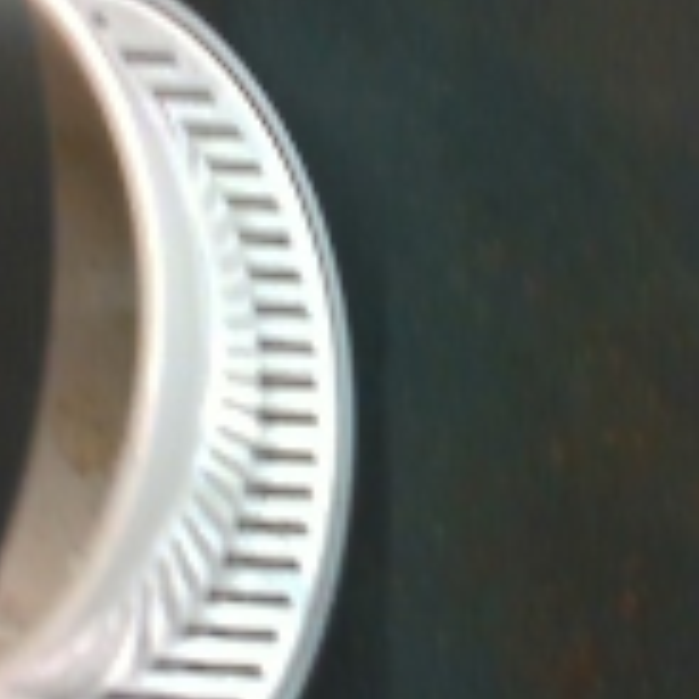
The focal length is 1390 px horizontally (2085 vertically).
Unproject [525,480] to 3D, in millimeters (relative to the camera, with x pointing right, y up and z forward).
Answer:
(45, -22, 352)

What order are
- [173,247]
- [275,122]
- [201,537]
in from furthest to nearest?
[275,122] → [201,537] → [173,247]

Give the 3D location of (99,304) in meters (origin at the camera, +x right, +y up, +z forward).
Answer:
(-0.058, 0.007, 0.332)

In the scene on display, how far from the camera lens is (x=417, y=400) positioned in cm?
35.6

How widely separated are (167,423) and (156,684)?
0.09 meters

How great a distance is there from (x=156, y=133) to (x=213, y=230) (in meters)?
0.03

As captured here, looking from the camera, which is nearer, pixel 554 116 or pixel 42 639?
pixel 42 639

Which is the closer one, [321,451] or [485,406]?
[321,451]

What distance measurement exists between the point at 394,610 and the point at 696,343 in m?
0.09

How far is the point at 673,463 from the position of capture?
34.9cm

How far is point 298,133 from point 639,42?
9.0cm

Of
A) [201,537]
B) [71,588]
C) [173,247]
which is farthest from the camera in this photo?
[201,537]

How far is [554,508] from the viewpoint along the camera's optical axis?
35.1 centimetres

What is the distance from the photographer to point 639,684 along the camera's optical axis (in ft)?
1.13

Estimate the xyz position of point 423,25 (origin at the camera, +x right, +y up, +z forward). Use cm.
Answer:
(1.9, 5.6, 36.4)

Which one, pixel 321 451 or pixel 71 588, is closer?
pixel 71 588

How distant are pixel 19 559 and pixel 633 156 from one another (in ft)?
0.54

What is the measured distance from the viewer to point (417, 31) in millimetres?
364

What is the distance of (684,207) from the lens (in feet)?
1.16

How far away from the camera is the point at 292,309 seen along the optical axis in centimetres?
33.6

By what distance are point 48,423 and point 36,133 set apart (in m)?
0.18

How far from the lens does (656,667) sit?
1.134 feet

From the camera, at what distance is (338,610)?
1.159ft
